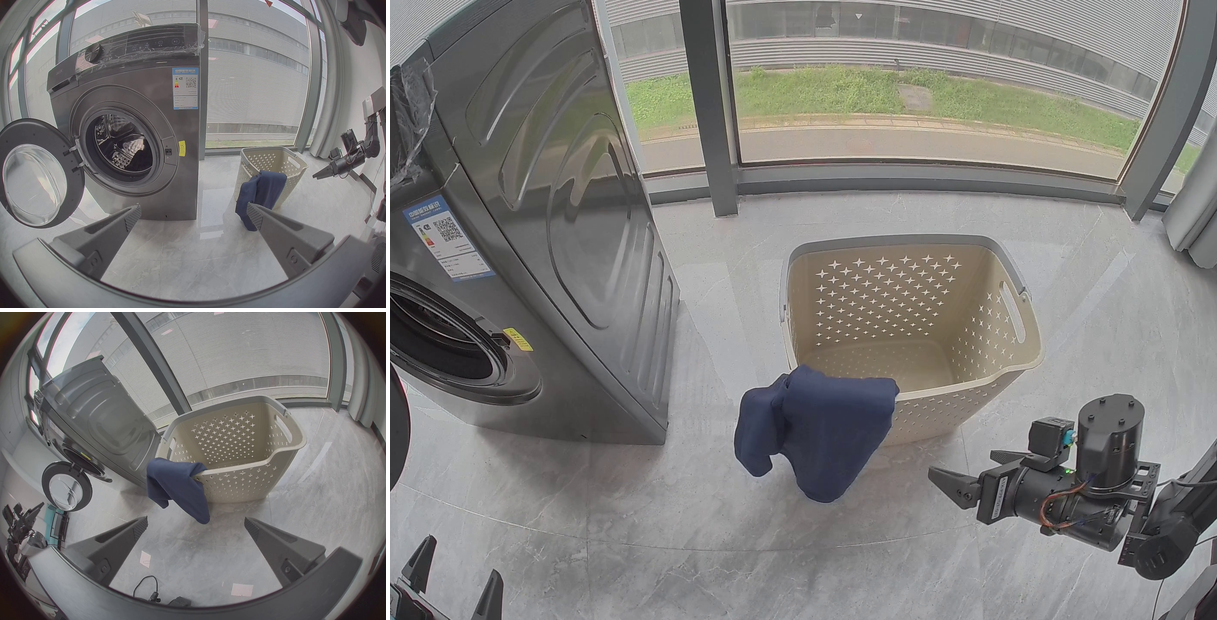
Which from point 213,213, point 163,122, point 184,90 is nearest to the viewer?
point 184,90

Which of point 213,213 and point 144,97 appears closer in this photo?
point 144,97

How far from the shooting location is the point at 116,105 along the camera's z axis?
0.28 m

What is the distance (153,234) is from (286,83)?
1.84 m

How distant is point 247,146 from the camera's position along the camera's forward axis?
1.31m

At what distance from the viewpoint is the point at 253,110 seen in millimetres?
1086

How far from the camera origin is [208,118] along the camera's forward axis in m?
1.10

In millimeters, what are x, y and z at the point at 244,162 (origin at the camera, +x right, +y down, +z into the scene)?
(267, 47, 559)

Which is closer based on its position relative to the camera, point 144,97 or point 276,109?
point 144,97

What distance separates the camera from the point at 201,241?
497 mm

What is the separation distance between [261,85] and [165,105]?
3.884 ft

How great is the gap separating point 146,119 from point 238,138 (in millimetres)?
1148

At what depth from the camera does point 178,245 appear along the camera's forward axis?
18.85 inches

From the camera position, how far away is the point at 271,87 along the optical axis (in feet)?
3.13

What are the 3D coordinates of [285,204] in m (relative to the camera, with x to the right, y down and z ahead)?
(0.662, 0.370, 0.635)

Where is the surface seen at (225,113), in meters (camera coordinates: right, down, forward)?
(0.333, -0.412, 1.087)

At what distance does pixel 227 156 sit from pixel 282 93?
3.288 ft

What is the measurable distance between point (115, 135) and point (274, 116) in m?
1.58

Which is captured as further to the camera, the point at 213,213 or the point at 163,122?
the point at 213,213

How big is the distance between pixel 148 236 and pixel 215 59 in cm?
141.1

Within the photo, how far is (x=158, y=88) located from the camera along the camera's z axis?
0.26m

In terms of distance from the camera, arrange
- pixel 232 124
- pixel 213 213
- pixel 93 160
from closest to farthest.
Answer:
pixel 93 160 → pixel 213 213 → pixel 232 124

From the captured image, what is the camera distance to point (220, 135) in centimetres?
121.2
